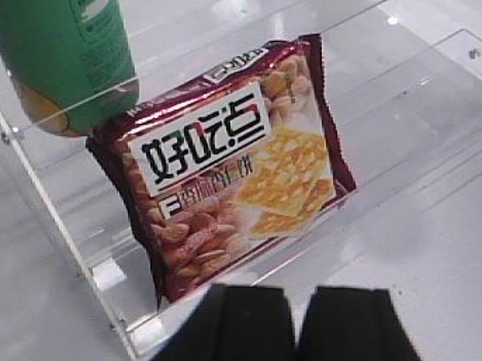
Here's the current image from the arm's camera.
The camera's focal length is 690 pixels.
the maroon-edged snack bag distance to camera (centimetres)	39
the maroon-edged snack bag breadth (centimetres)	14
